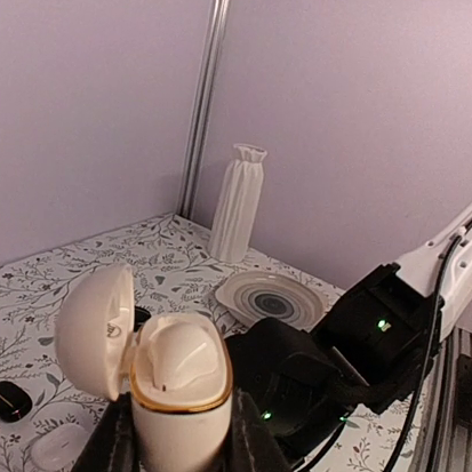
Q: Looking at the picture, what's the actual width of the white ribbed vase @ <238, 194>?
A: 78 millimeters
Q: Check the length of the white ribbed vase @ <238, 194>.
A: 245 millimeters
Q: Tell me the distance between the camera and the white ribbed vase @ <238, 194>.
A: 756 millimeters
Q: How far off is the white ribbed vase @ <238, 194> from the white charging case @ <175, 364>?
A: 694 millimeters
